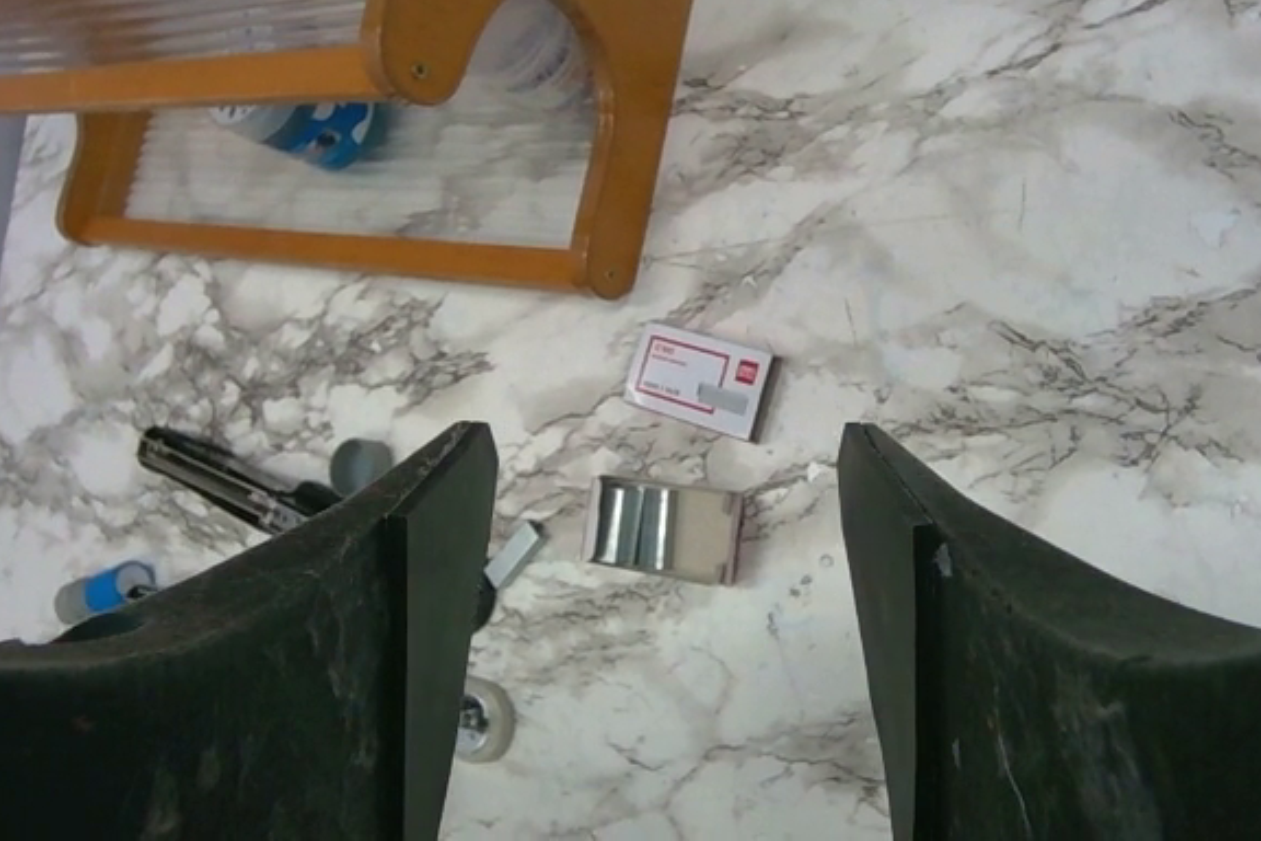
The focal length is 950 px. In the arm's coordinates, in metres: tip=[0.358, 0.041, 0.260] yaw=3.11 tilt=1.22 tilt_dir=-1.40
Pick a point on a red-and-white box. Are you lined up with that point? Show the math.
Red-and-white box: at (695, 375)
Where the gripper would land, going straight down: (1016, 536)
Error right in the picture ~ -0.130 m
Error up in the picture ~ 0.075 m
Picture right, in the arm's axes = (cos(yaw), sin(yaw)) = (cos(3.11), sin(3.11)) = (-1.000, 0.032)
Picture up, in the arm's axes = (-sin(yaw), cos(yaw)) = (-0.032, -1.000)
Move = error right * picture right + error up * picture up = -0.130 * (-1.000, 0.032) + 0.075 * (-0.032, -1.000) = (0.128, -0.079) m
Target = tip + move = (0.358, 0.041) + (0.128, -0.079) = (0.486, -0.038) m
Length of the move = sqrt(0.128**2 + (-0.079)**2) = 0.150 m
Lined up (within 0.02 m)? 0.150 >= 0.02, so no
